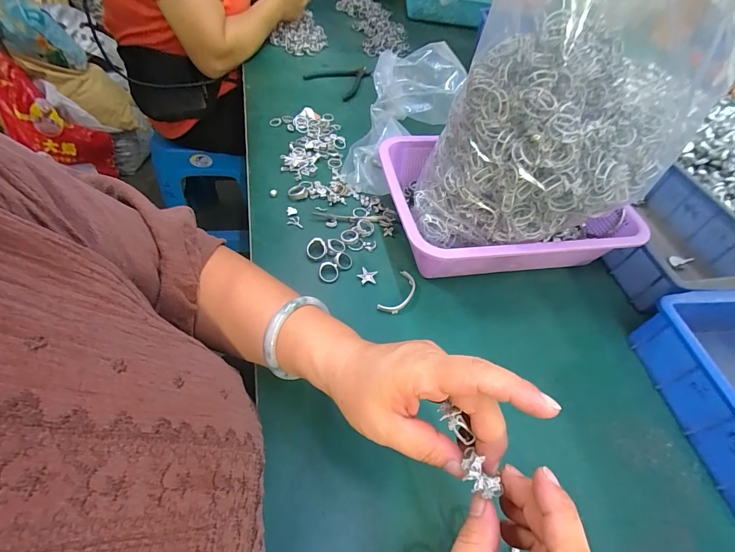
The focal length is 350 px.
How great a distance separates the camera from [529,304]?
16.92 inches

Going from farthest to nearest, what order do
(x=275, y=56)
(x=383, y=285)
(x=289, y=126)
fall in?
(x=275, y=56), (x=289, y=126), (x=383, y=285)

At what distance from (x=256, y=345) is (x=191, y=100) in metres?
0.765

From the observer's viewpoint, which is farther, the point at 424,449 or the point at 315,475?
the point at 315,475

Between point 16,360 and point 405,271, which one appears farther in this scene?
point 405,271

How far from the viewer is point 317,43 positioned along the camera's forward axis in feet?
2.703

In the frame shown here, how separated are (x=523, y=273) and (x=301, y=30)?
2.503 ft

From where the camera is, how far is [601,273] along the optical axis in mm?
477

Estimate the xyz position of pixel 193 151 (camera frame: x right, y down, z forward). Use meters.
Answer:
(-0.472, -0.336, 0.961)

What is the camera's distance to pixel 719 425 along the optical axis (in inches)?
12.65

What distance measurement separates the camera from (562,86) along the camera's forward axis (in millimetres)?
311

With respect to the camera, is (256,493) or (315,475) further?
(315,475)

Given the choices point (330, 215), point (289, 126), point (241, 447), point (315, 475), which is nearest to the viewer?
point (241, 447)

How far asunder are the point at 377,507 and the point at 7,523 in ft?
0.768

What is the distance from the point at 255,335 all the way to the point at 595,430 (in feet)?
1.102

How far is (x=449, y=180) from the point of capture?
369 mm

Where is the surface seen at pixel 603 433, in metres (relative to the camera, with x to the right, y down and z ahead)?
(0.231, 0.154, 0.346)

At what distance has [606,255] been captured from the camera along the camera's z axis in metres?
0.471

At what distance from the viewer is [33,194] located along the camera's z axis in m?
0.166

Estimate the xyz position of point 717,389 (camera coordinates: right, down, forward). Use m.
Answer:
(0.320, 0.103, 0.324)

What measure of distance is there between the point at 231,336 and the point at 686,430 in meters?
0.443

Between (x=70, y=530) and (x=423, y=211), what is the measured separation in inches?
15.06

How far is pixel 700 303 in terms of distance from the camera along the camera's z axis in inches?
14.75
